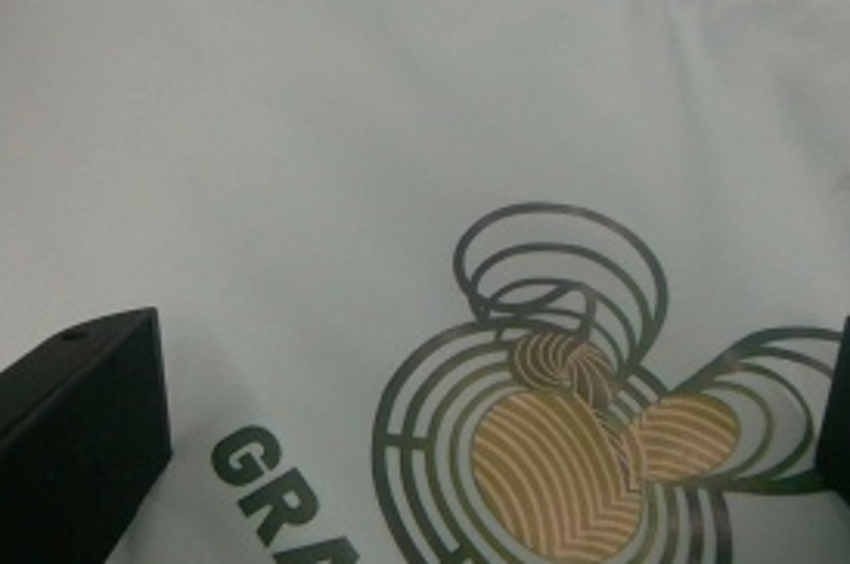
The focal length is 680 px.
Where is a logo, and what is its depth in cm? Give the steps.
Position in the image: (559, 463)
Edges: (408, 361), (734, 528)
Apparent span = sqrt((734 - 408)^2 + (528 - 361)^2) = 366 px
Physical span: about 5.0 cm
Distance from the camera = focal length * physical span / apparent span = 680 * 5.0 / 366 = 9.3 cm
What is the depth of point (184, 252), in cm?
10.9
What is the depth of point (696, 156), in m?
0.12
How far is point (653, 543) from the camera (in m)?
0.09
